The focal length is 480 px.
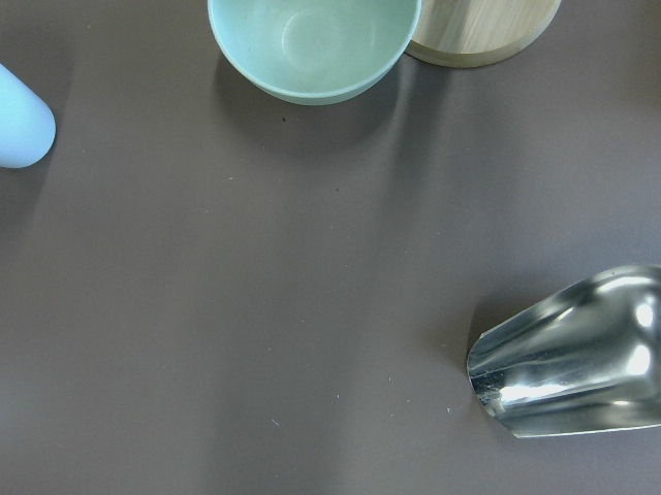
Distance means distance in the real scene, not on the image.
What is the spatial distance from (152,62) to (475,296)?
0.295m

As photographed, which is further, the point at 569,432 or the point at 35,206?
the point at 35,206

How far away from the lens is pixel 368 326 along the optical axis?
13.21 inches

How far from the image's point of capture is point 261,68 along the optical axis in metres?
0.327

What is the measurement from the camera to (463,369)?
0.330 m

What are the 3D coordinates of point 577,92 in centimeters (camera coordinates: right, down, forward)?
(17.7, -11.1, 34.3)

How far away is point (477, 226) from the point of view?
0.338m

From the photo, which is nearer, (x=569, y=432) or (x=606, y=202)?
(x=569, y=432)

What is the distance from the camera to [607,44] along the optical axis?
13.59 inches

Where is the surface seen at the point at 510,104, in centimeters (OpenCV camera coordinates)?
(12.9, -10.2, 34.5)

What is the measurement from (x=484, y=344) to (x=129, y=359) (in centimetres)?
24.8

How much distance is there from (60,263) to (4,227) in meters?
0.052

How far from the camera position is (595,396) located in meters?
0.304

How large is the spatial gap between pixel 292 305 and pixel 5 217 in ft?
0.739

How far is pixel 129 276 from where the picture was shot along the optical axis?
346 millimetres

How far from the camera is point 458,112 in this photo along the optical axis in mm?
346

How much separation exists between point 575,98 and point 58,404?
431mm

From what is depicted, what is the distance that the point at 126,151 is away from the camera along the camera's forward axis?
355 millimetres

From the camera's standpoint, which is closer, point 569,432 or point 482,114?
point 569,432

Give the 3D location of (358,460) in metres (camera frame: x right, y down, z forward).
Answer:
(0.019, 0.147, 0.328)

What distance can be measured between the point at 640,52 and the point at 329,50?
0.738ft
